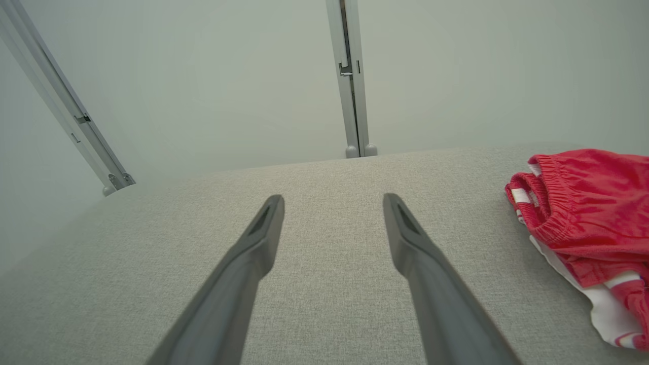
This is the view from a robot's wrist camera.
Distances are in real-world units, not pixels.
> what is distance between point (344, 71) and point (286, 72)
roughly 17.8cm
> what is distance between point (164, 184) and point (597, 281)
roughly 71.1cm
> what is distance between point (204, 295) and point (189, 109)
roughly 97.3cm
> Which has more distance from the camera: point (286, 72) or point (164, 184)?
Point (286, 72) sits farther back.
> Which sits closer to the camera, point (344, 71) or point (204, 295), in this frame?
Looks like point (204, 295).
> From the camera, how far is point (291, 47)?
Around 72.4cm.
> How far away does point (189, 109) sit from the point where this was shot?
Its depth is about 88.2cm.
> What depth would a depth sensor at the camera report for point (597, 281)?
19.0cm, roughly.
